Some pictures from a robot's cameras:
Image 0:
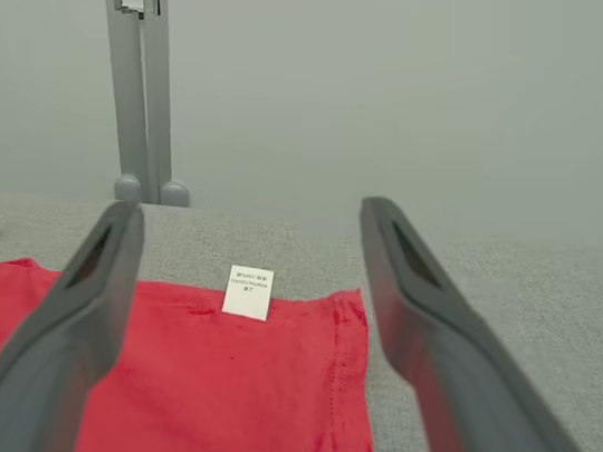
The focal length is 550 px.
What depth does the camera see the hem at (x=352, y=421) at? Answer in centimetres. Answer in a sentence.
The hem at (x=352, y=421) sits about 27.1 centimeters away.

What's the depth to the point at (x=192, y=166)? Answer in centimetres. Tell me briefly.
74.6 centimeters.

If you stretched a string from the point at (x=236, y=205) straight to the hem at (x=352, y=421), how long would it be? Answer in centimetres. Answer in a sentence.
I get 53.0 centimeters.

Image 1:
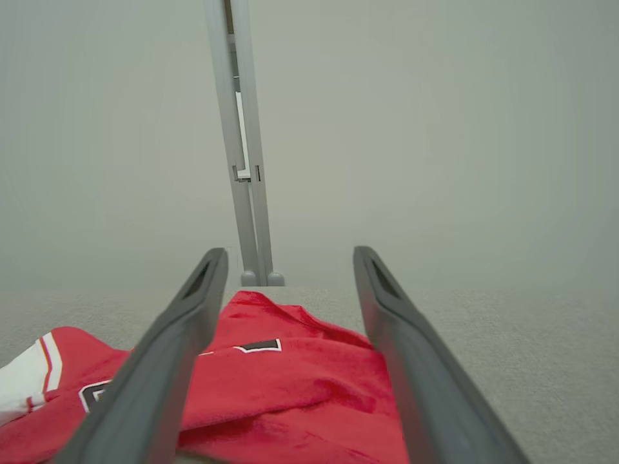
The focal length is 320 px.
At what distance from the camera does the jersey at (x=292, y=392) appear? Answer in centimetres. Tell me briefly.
Estimated at 24.0 centimeters.

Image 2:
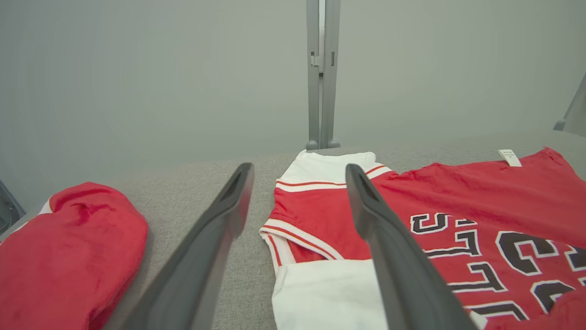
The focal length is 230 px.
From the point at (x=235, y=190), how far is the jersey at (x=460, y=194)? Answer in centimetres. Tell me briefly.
Estimated: 29.9 centimeters.

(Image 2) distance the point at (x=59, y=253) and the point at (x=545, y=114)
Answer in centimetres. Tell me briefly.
Around 132.4 centimeters.

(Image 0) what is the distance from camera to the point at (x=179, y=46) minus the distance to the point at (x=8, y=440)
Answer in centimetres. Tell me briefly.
About 59.6 centimeters.

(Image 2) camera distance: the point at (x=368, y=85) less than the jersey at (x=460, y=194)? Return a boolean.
false

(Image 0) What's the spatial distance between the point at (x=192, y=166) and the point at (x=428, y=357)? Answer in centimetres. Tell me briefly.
Estimated: 69.1 centimeters.

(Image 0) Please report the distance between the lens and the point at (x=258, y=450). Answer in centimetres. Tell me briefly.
Looks like 25.8 centimeters.

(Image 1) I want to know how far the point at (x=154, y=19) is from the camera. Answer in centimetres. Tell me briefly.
Close to 60.0 centimeters.

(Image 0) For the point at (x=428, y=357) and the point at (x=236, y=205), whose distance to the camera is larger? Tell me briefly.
Looks like the point at (x=236, y=205).

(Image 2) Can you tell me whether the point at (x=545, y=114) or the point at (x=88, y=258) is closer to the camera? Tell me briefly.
Should be the point at (x=88, y=258).

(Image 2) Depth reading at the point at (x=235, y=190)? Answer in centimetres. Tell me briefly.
About 8.8 centimeters.

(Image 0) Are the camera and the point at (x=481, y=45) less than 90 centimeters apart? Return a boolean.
true

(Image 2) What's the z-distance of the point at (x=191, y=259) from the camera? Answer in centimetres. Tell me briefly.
Depth: 6.3 centimeters.

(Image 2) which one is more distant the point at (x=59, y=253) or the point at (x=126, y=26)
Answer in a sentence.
The point at (x=126, y=26) is more distant.

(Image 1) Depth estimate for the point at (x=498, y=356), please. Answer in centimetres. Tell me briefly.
Roughly 32.5 centimeters from the viewpoint.

